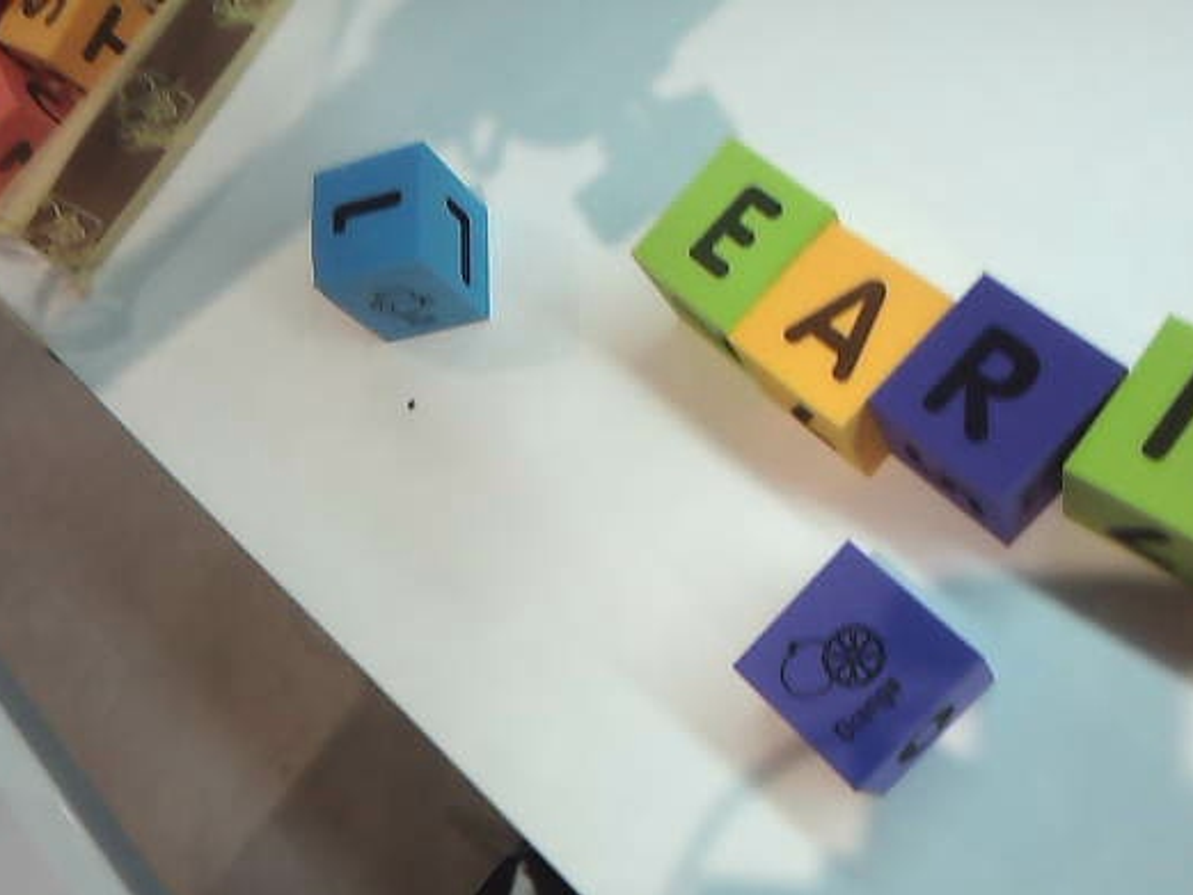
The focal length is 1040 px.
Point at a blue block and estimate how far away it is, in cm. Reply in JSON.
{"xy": [397, 223], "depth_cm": 40.6}
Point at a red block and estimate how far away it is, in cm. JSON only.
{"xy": [1, 108], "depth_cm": 50.7}
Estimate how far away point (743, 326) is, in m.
0.340
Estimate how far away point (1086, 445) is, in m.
0.294
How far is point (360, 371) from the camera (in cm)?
46.6
